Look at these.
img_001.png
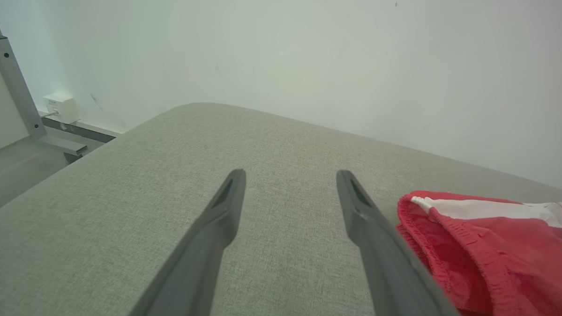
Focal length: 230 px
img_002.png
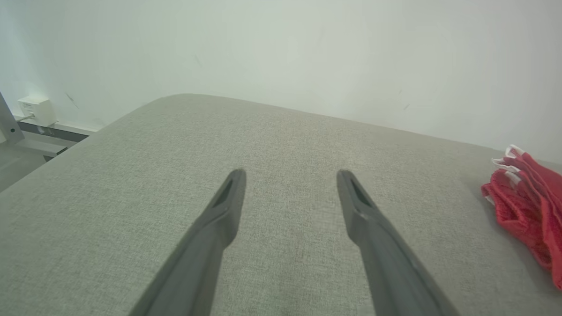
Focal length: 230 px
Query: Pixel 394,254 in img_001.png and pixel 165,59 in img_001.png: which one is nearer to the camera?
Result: pixel 394,254 in img_001.png
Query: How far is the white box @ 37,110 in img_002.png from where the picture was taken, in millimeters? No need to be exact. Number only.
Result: 754
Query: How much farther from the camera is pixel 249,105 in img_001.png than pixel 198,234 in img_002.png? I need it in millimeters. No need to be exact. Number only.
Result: 600
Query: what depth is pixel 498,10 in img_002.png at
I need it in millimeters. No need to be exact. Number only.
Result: 481
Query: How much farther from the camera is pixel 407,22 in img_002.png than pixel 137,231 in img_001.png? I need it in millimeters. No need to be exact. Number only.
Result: 317
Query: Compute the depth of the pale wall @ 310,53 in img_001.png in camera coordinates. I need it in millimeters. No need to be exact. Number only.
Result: 573
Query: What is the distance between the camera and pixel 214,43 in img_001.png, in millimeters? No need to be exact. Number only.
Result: 611
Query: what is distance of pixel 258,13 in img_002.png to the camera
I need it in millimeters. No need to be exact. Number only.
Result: 559
